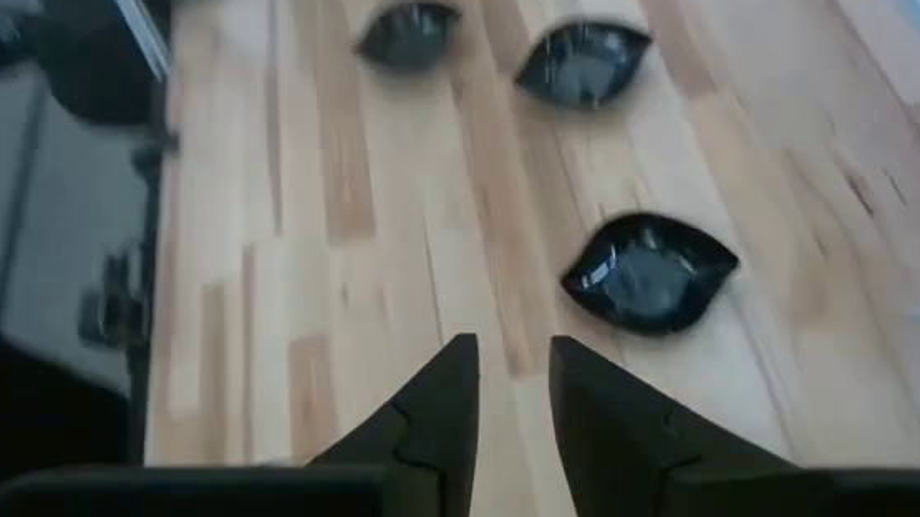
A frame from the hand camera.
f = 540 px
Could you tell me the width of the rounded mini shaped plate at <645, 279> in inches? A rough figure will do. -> The rounded mini shaped plate at <645, 279> has a width of 3 in.
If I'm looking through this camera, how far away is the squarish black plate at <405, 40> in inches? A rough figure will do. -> Relative to the camera, the squarish black plate at <405, 40> sits at a depth of 19 in.
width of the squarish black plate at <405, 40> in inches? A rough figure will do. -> The real width of the squarish black plate at <405, 40> is roughly 3 in.
